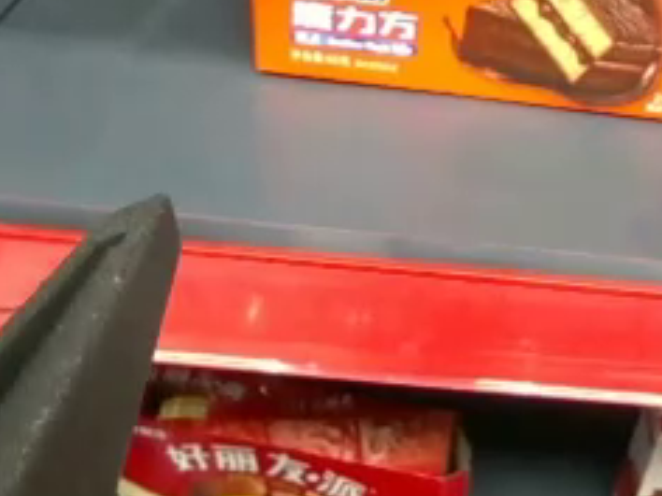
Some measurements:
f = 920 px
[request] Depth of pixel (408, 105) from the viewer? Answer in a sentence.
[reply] From where the picture was taken, pixel (408, 105) is about 14.3 inches away.
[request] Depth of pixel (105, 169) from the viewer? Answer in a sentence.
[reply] From where the picture was taken, pixel (105, 169) is about 12.4 inches away.
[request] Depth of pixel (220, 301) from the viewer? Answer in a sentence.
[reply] From where the picture was taken, pixel (220, 301) is about 12.1 inches away.
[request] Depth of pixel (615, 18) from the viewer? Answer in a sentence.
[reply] From where the picture was taken, pixel (615, 18) is about 13.4 inches away.
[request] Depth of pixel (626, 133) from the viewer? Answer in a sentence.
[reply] From where the picture was taken, pixel (626, 133) is about 13.7 inches away.
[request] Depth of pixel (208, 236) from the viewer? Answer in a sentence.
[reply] From where the picture was taken, pixel (208, 236) is about 12.0 inches away.
